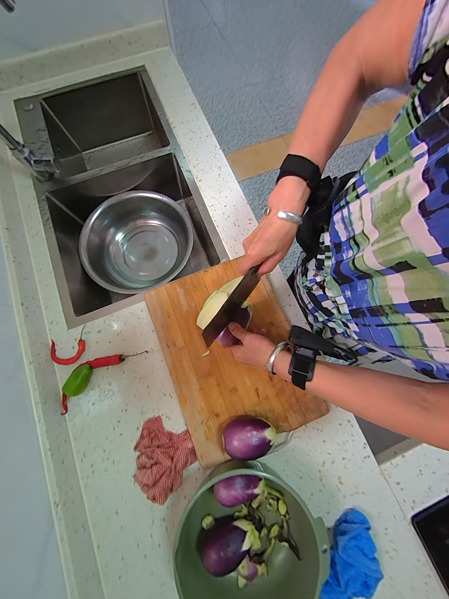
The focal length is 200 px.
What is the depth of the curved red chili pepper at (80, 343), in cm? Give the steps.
Opposite edges: (84, 326), (54, 363)
Actual size ≈ 10.9 cm
Apparent size = √((84 - 54)² + (363 - 326)²) = 48 px
Depth = focal length · actual size / apparent size = 200 · 10.9 / 48 = 45.4 cm
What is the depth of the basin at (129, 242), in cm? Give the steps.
Opposite edges: (78, 242), (193, 242)
Actual size ≈ 38.1 cm
Apparent size = 193 - 78 = 115 px
Depth = focal length · actual size / apparent size = 200 · 38.1 / 115 = 66.3 cm
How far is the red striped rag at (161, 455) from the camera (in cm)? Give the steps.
Opposite edges: (159, 416), (160, 505)
Actual size ≈ 17.7 cm
Apparent size = √((160 - 159)² + (505 - 416)²) = 89 px
Depth = focal length · actual size / apparent size = 200 · 17.7 / 89 = 39.8 cm
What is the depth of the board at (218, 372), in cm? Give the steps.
Opposite edges: (210, 267), (284, 432)
Actual size ≈ 41.2 cm
Apparent size = √((284 - 210)² + (432 - 267)²) = 181 px
Depth = focal length · actual size / apparent size = 200 · 41.2 / 181 = 45.5 cm
